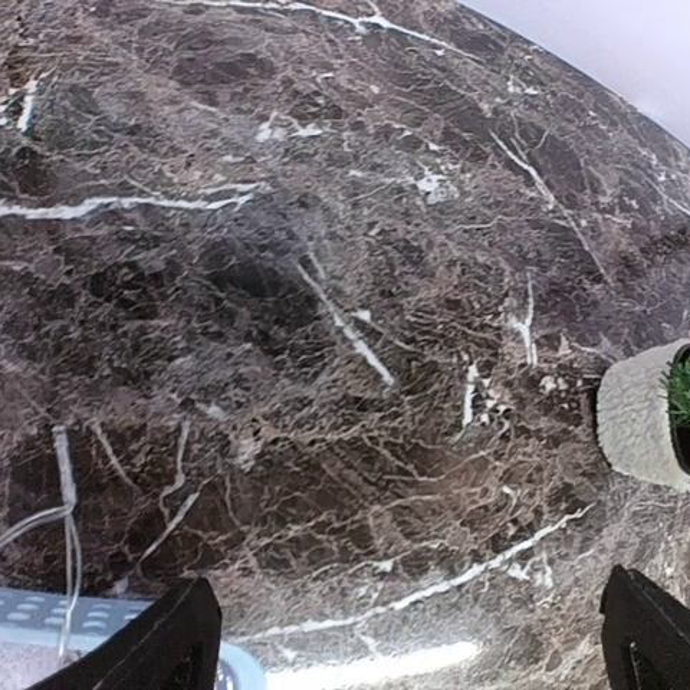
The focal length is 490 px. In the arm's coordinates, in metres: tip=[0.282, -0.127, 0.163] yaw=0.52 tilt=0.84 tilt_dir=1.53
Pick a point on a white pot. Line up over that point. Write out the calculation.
White pot: pixel (640, 444)
Going straight down, the gripper lands at: (250, 533)
Error right in the image ≈ 0.249 m
Error up in the image ≈ 0.042 m
Image right, in the arm's axes = (cos(yaw), sin(yaw)) = (cos(0.52), sin(0.52)) = (0.868, 0.497)
Image up, in the arm's axes = (-sin(yaw), cos(yaw)) = (-0.497, 0.868)
Move = error right · image right + error up · image up = 0.249 · (0.868, 0.497) + 0.042 · (-0.497, 0.868) = (0.195, 0.160) m
Goal = tip + move = (0.282, -0.127) + (0.195, 0.160) = (0.477, 0.033) m
Distance to move = √(0.195² + 0.160²) = 0.252 m
Lined up already (within 0.02 m)? 0.252 ≥ 0.02, so no
